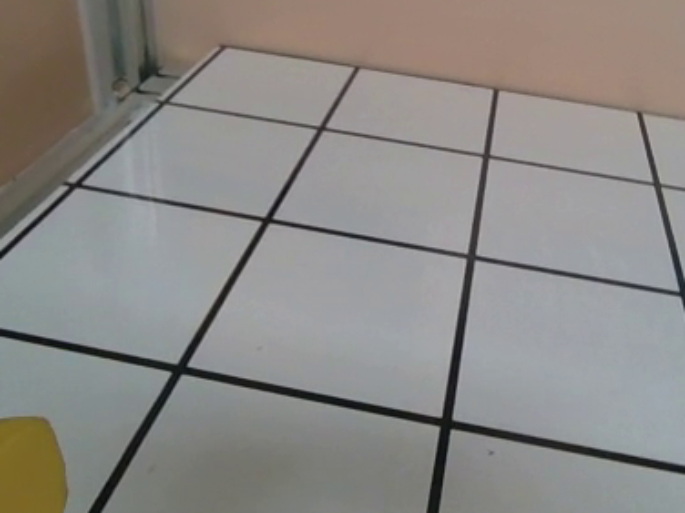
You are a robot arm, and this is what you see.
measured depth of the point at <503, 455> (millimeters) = 250
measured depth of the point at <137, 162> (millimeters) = 391
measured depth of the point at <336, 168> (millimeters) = 396
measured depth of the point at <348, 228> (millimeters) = 353
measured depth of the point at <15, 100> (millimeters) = 439
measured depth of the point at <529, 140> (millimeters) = 433
